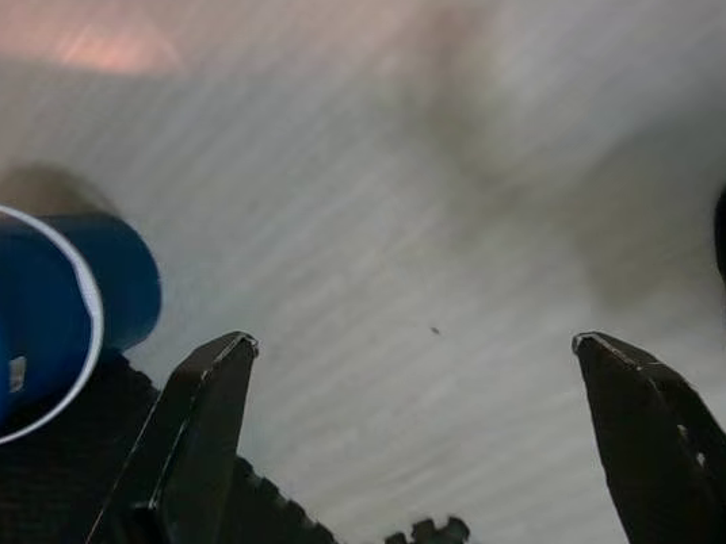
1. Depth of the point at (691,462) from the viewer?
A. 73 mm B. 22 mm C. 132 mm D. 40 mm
A.
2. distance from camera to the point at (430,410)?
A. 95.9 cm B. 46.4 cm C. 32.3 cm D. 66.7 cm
D.
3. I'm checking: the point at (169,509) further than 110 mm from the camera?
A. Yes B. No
B.
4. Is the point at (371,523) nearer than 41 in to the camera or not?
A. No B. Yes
B.
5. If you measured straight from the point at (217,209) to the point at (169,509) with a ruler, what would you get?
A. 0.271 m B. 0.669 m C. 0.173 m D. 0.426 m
B.
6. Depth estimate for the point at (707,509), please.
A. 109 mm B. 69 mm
B.
